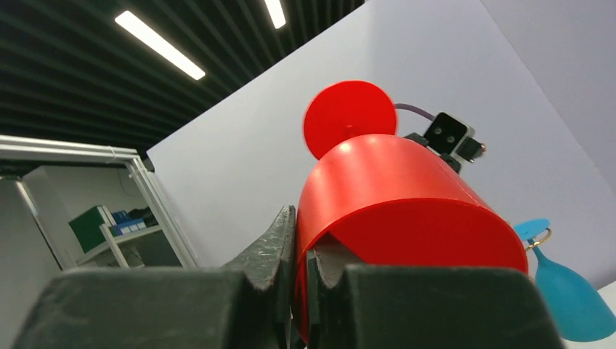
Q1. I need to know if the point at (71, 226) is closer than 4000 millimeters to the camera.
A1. Yes.

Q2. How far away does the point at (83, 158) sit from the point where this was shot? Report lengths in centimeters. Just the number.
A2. 71.4

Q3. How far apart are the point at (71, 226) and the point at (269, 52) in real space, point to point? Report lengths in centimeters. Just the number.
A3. 240.3

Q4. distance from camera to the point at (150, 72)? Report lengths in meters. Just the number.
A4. 2.715

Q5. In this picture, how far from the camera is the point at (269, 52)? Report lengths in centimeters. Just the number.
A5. 330.7

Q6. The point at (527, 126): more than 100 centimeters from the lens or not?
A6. No.

